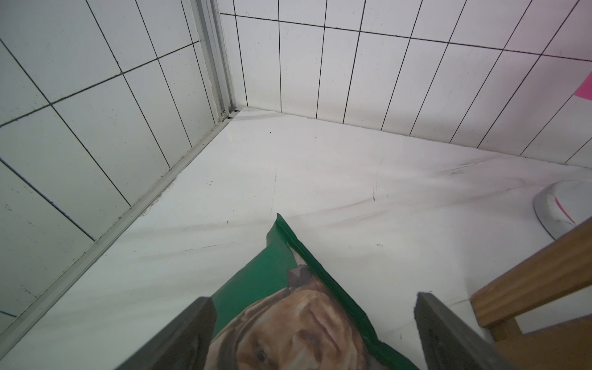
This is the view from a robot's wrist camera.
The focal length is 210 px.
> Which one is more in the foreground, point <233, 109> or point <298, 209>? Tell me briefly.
Between point <233, 109> and point <298, 209>, the one more in the foreground is point <298, 209>.
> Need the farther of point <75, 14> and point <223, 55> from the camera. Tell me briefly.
Of point <75, 14> and point <223, 55>, the more remote from the camera is point <223, 55>.
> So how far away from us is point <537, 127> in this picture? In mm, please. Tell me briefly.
Along the camera's viewing axis, point <537, 127> is 363 millimeters out.
